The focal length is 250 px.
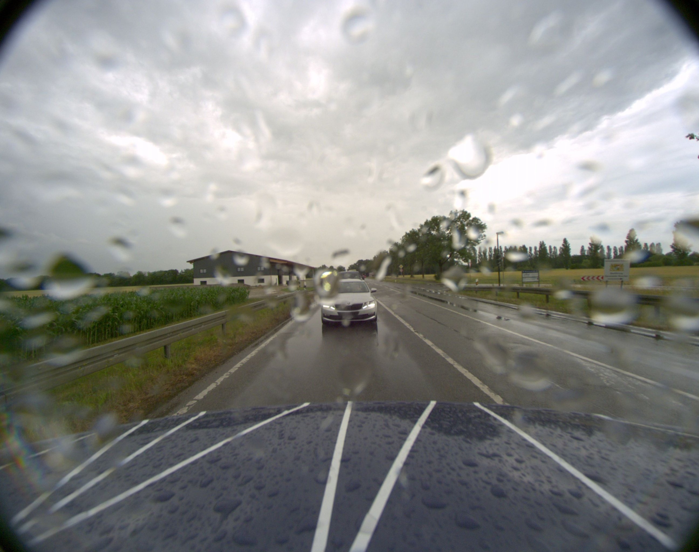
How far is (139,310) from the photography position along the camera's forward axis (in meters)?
11.9

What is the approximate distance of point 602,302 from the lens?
8.40 m

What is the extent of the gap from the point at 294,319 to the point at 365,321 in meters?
3.66

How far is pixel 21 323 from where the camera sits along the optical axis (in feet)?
27.3

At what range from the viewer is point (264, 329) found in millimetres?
7603

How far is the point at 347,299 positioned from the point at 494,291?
11351 mm

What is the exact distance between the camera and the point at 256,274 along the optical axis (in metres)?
70.3

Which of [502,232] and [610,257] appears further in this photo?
[502,232]

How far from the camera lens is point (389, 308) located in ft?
39.3

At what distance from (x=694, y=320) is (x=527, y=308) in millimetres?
4283

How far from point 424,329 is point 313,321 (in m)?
4.00

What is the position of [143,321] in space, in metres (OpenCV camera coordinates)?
(-10.30, 2.13, 12.18)

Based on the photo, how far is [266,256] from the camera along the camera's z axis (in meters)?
70.2

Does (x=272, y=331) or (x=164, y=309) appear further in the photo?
(x=164, y=309)

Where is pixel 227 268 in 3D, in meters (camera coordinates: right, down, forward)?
(-35.22, -2.97, 70.07)

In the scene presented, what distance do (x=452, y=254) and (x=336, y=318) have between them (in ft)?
144

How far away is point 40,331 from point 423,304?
15.0 meters

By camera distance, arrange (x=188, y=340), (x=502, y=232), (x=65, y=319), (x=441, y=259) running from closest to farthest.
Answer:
(x=188, y=340) → (x=65, y=319) → (x=502, y=232) → (x=441, y=259)

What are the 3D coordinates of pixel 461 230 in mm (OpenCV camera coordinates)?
(19018, -8276, 42382)

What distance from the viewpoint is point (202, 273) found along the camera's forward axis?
231ft

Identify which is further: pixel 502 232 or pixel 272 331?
pixel 502 232

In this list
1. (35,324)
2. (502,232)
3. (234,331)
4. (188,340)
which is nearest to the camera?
(188,340)

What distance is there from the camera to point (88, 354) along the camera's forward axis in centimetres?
832
